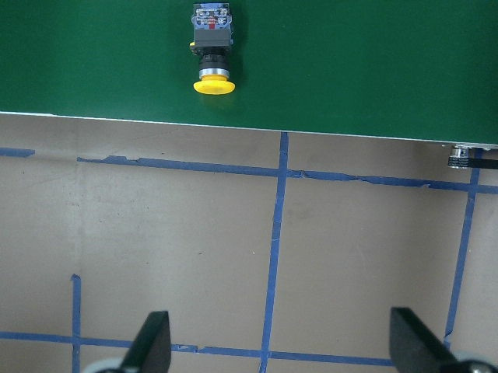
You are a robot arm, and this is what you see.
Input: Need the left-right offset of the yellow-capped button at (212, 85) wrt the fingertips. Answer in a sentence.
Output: For the fingers to line up with the yellow-capped button at (212, 85), the hand should shift 4.8 centimeters left.
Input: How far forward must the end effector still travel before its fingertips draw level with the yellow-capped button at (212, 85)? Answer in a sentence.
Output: In the pointing direction, the distance still to close between the jaws and the yellow-capped button at (212, 85) is 19.1 centimeters.
